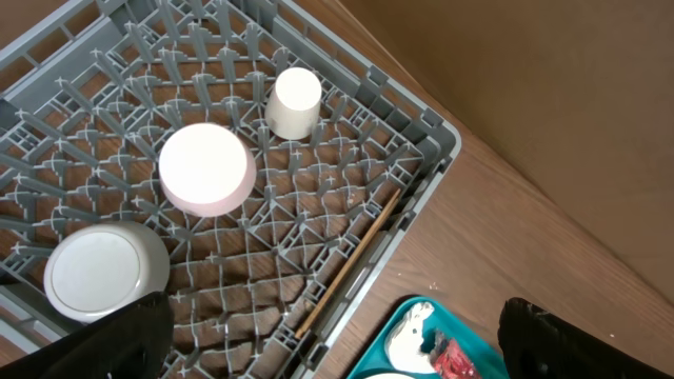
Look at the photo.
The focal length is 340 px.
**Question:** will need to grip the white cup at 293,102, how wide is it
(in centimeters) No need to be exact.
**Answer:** 6 centimeters

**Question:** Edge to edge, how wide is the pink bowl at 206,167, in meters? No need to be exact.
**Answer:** 0.11 meters

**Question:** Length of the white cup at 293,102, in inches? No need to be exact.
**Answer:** 4 inches

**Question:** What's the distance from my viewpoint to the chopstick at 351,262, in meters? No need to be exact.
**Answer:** 0.48 meters

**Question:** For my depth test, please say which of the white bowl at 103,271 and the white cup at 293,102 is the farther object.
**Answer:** the white cup

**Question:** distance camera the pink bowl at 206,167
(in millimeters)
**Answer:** 399 millimeters

